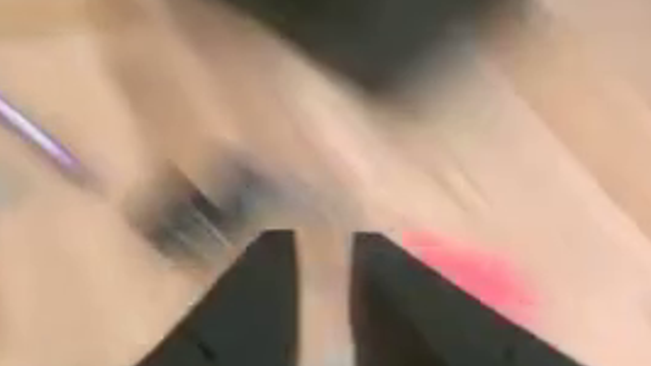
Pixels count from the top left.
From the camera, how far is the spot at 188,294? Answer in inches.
13.6 in
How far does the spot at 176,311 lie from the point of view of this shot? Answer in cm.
34.2 cm
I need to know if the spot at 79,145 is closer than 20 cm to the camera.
nope
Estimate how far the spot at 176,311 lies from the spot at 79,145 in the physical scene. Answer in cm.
11.4 cm
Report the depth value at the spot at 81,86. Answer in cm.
42.4 cm
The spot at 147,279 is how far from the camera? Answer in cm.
35.2 cm
